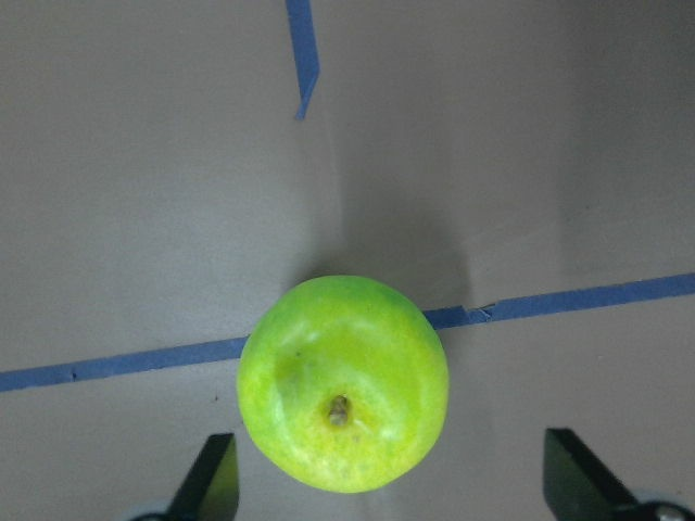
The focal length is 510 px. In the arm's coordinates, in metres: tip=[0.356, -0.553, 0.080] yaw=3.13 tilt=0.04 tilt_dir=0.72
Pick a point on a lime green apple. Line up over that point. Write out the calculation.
Lime green apple: at (343, 375)
Where the gripper would land: (384, 416)
Error right in the image ≈ -0.014 m
Error up in the image ≈ 0.015 m
Image right, in the arm's axes = (cos(yaw), sin(yaw)) = (cos(3.13), sin(3.13)) = (-1.000, 0.012)
Image up, in the arm's axes = (-sin(yaw), cos(yaw)) = (-0.012, -1.000)
Move = error right * image right + error up * image up = -0.014 * (-1.000, 0.012) + 0.015 * (-0.012, -1.000) = (0.014, -0.015) m
Goal = tip + move = (0.356, -0.553) + (0.014, -0.015) = (0.370, -0.568) m
Distance to move = sqrt(0.014^2 + (-0.015)^2) = 0.021 m
Lined up before the move (within 0.02 m)? 0.021 >= 0.02, so no
